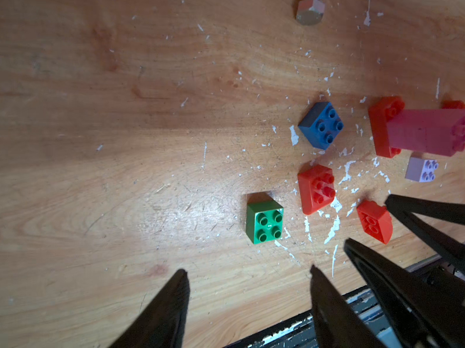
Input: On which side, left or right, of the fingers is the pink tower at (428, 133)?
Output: right
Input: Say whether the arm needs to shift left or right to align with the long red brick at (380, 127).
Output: right
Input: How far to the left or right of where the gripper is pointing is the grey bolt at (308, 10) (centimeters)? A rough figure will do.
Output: 5 right
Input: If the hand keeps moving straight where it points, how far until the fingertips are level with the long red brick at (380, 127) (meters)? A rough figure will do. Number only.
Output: 0.17
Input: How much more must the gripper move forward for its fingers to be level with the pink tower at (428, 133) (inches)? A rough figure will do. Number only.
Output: 5
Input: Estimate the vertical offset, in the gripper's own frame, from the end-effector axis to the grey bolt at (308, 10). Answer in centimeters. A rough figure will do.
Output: 12 up
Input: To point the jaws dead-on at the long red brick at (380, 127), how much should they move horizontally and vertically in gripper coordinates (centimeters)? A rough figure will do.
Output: 16 right, 2 up
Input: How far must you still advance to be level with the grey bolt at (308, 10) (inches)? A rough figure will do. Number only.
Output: 5
